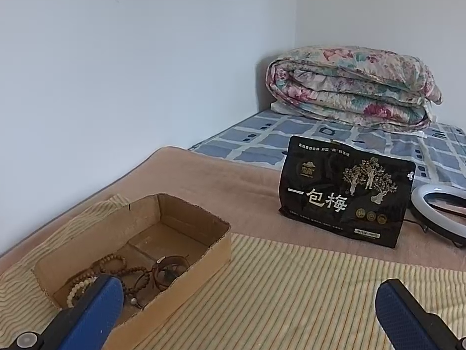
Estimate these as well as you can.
How far does the black snack bag lie from the point of view of this shot (inches)? Reply in plain English. From the viewpoint of this photo, the black snack bag is 20.4 inches away.
How far does the cardboard box lie from the point of view of this shot (inches)? Reply in plain English. From the viewpoint of this photo, the cardboard box is 20.4 inches away.
Do you know how wide the black snack bag is (inches)? Reply in plain English. The black snack bag measures 6.0 inches across.
distance the cardboard box @ (157,227) and the black snack bag @ (342,188)
Answer in inches. Reply in plain English. The actual distance between the cardboard box @ (157,227) and the black snack bag @ (342,188) is close to 13.0 inches.
